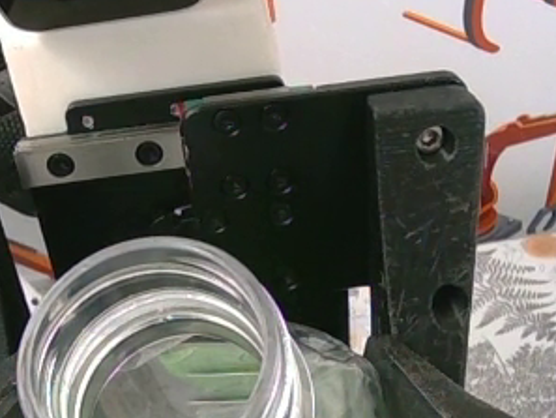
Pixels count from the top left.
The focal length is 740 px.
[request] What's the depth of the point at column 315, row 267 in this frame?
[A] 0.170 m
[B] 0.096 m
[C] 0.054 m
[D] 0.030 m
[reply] [A]
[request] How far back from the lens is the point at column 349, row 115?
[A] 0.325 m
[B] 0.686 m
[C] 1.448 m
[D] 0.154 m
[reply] [D]
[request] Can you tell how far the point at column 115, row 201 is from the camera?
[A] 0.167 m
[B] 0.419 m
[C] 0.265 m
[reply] [A]
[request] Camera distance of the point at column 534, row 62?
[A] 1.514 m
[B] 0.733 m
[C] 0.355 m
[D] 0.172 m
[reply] [B]
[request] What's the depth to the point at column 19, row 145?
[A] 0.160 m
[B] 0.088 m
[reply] [A]
